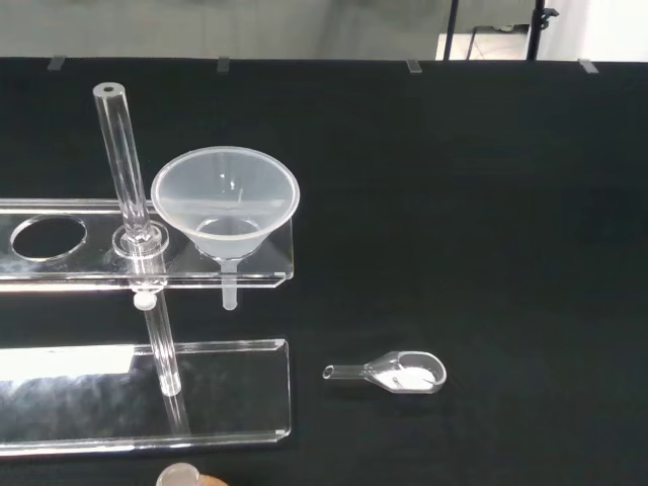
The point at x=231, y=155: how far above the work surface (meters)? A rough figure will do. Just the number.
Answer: 0.22
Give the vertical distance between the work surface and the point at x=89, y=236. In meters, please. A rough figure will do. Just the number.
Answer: 0.18
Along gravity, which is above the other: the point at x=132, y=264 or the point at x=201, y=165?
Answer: point at x=201, y=165
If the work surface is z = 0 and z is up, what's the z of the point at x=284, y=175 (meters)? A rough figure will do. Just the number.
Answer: 0.21
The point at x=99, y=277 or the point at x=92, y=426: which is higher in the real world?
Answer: point at x=99, y=277
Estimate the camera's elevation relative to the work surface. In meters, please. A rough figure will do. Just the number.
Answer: 0.46
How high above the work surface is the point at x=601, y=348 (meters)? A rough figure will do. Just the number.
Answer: 0.00
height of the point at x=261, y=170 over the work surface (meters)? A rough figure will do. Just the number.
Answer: 0.21
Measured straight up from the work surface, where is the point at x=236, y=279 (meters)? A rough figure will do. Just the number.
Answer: 0.17
